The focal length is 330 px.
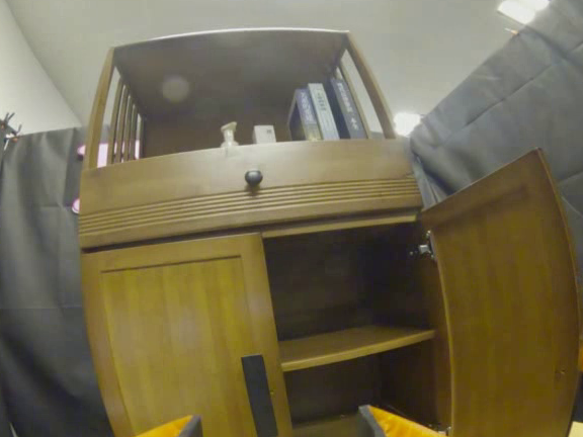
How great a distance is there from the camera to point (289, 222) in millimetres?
483

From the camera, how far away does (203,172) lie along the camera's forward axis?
1.568ft

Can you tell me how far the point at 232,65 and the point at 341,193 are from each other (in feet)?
1.76

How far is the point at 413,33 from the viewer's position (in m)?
1.79

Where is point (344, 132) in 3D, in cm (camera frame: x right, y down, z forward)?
(12.5, -23.2, 72.9)

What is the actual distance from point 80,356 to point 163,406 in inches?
23.07

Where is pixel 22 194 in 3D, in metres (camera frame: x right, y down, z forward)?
(-0.934, -0.134, 0.850)

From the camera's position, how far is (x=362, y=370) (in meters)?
0.73

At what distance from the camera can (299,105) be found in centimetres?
76.8

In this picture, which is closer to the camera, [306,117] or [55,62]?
[306,117]

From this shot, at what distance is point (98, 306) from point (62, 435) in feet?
2.46

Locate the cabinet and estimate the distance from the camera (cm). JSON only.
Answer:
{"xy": [246, 191], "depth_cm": 47.7}

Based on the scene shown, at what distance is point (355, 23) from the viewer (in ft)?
5.79

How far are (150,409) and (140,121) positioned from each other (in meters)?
0.81

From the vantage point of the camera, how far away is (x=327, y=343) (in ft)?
1.76

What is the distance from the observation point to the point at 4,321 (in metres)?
0.65

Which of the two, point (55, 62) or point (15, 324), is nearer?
point (15, 324)

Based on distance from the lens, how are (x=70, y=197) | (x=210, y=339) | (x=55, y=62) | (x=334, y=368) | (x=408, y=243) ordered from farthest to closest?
(x=55, y=62), (x=70, y=197), (x=334, y=368), (x=408, y=243), (x=210, y=339)
